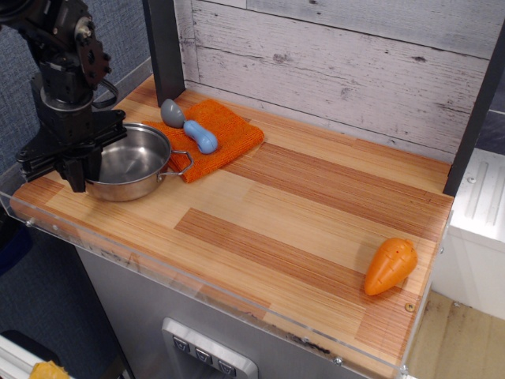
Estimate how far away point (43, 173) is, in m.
0.419
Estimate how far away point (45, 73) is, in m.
0.366
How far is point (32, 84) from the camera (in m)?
0.396
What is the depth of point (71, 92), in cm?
37.4
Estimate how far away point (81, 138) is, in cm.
41.8
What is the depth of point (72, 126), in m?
0.402
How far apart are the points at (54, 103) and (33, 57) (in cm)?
3.7
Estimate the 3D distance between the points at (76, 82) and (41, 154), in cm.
7.4
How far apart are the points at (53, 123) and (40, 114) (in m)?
0.022
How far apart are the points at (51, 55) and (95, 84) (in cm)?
3.7
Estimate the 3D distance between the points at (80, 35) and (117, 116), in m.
0.119
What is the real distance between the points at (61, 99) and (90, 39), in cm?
6.0
